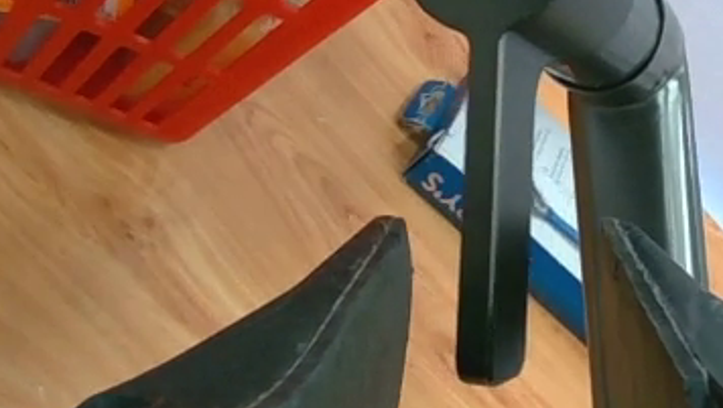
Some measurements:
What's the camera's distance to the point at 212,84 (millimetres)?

Somewhere near 359mm.

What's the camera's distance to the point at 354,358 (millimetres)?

Somewhere near 101mm.

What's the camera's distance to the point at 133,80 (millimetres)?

Somewhere near 357mm.

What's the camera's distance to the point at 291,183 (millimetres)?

Somewhere near 445mm.

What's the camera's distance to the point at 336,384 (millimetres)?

Somewhere near 93mm.

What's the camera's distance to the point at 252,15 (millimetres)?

Somewhere near 321mm.

